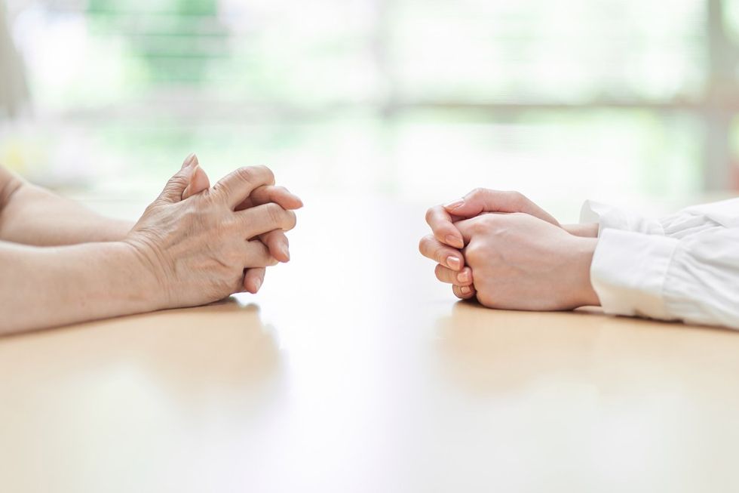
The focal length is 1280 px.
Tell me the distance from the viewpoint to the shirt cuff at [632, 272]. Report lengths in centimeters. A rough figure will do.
95 cm
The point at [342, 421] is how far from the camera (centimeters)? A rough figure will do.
77 cm
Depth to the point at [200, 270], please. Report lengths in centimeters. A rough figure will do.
101 cm
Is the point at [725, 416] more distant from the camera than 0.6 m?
yes
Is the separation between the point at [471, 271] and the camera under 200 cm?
yes
